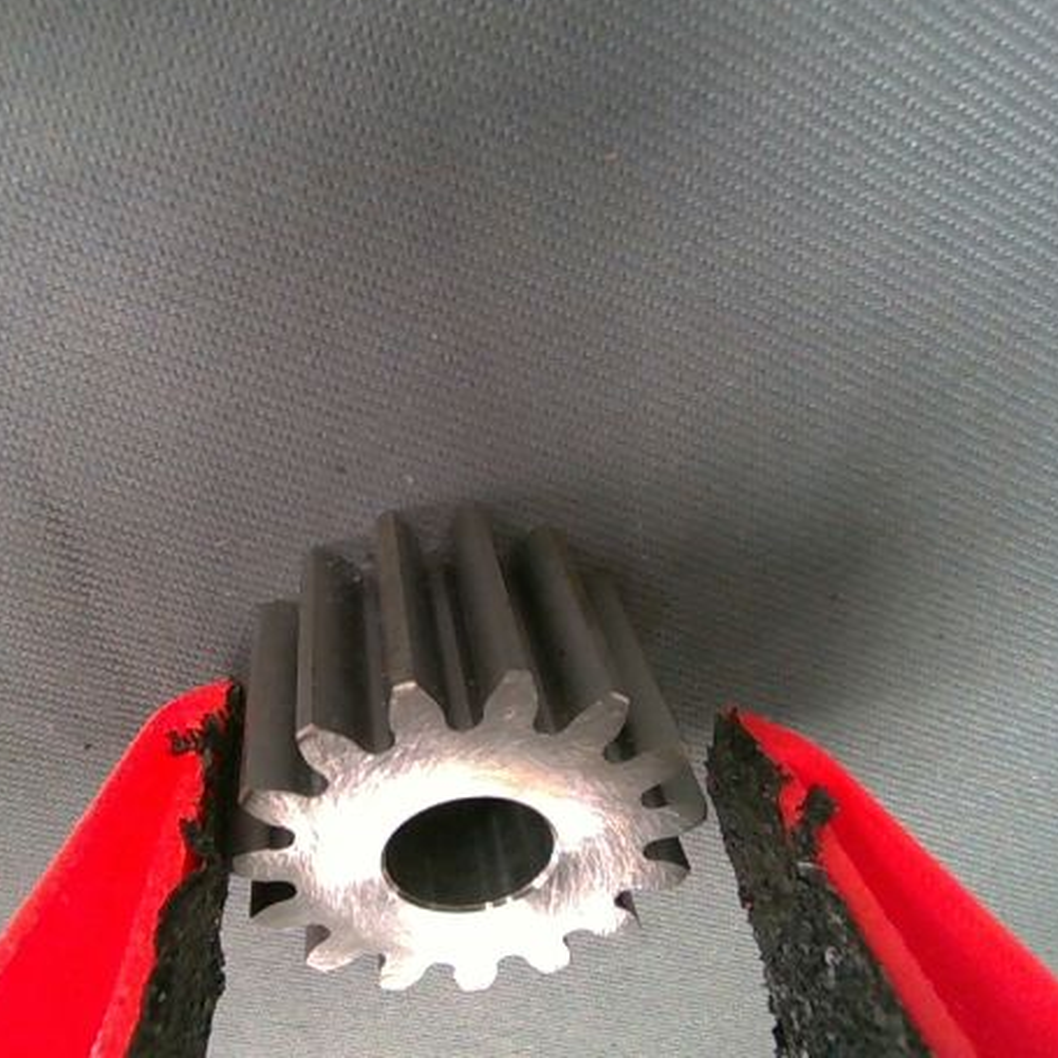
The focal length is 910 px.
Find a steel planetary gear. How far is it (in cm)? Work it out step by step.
Location: (466, 791)
Endpoints: (240, 835), (648, 672)
Apparent span = √((648 - 240)² + (835 - 672)²) = 439 px
Real span ≈ 3.9 cm
Depth = focal length · real span / apparent span = 910 · 3.9 / 439 = 8.1 cm
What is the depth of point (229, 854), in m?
0.078
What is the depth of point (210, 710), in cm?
8.7
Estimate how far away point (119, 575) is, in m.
0.089
